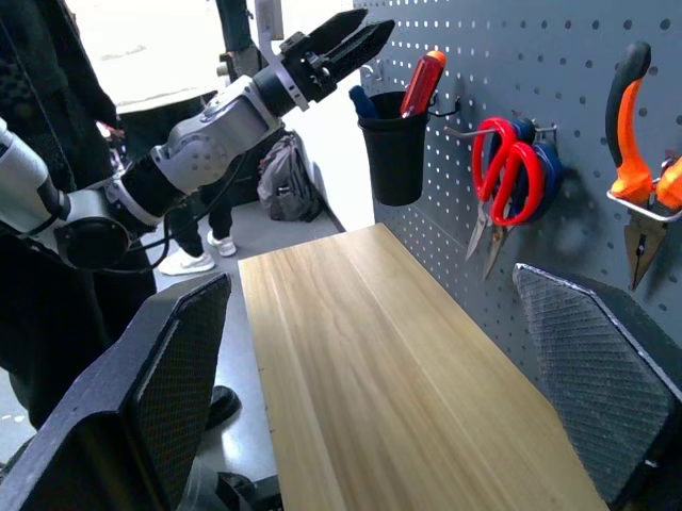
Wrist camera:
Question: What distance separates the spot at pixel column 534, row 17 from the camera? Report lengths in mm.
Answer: about 317 mm

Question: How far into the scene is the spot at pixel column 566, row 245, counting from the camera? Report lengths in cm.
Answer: about 34.1 cm

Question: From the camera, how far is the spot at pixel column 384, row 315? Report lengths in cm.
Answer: about 59.2 cm

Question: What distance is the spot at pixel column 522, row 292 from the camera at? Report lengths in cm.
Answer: about 10.1 cm

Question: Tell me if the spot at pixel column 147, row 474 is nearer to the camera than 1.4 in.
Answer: nope

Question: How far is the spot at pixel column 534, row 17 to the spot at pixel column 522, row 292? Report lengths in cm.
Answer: about 30.7 cm

